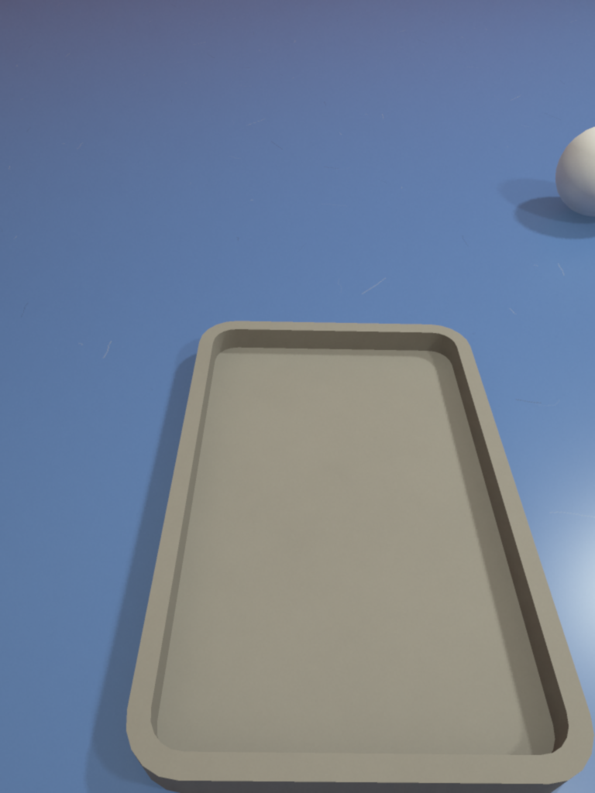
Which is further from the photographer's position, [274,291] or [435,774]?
[274,291]

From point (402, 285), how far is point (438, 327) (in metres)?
0.059

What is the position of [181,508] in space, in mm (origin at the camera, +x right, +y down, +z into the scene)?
(-41, 39, 204)

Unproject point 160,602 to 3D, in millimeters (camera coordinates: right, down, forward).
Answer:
(-42, 63, 179)

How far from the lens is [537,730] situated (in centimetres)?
16.6

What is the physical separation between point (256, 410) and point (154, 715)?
0.126m

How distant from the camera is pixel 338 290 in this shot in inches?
12.87

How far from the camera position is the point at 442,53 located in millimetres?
676

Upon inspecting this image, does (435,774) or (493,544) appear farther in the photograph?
(493,544)

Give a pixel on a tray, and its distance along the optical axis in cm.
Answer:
[349, 580], 19.8 cm

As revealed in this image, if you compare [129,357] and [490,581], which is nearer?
[490,581]

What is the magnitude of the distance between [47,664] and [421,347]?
0.667 feet

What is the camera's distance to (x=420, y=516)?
0.216 m

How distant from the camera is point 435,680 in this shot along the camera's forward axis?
0.574 feet

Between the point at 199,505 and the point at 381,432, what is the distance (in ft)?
0.269

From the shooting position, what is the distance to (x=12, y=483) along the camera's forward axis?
0.746 ft

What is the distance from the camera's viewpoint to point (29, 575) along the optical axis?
0.656 feet

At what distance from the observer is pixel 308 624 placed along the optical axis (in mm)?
186
